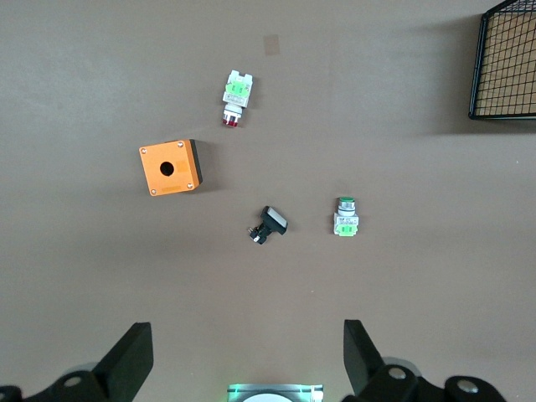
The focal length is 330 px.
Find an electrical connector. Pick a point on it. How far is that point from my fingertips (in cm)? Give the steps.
Where the fingertips would meet: pixel (250, 327), depth ≈ 16.4 cm
Electrical connector: pixel (345, 218), depth ≈ 55.4 cm
Forward = object depth - fingertip depth = 55.4 - 16.4 = 39.0 cm
Right of the fingertips ≈ 13.8 cm
Down from the fingertips ≈ -3.9 cm
Total distance = √(forward² + right² + down²) = √(39.0² + 13.8² + (-3.9)²) = 41.6 cm
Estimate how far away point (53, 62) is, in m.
0.52
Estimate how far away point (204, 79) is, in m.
0.53
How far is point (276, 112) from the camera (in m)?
0.54
